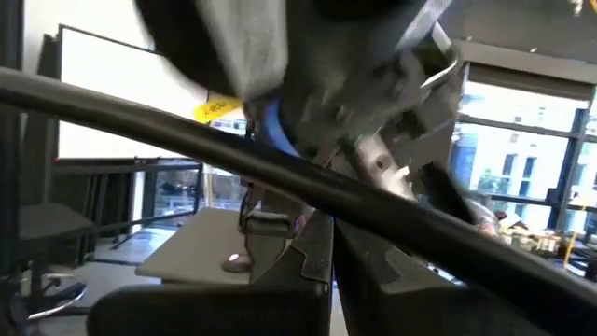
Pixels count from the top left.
The spot at (407,259) lies at roughly 0.07 metres from the camera.
The distance between the lens and the spot at (66,172) is 2.07 metres.
Relative to the camera, the spot at (474,59) is deeper than the spot at (444,52) by 2.95 metres.
In this image, the depth of the spot at (527,157) is roughly 3.40 metres.
From where the picture was taken, the spot at (563,154) is about 3.39 metres away.
Along the camera's viewing axis, the spot at (59,34) is 1.92 metres out.
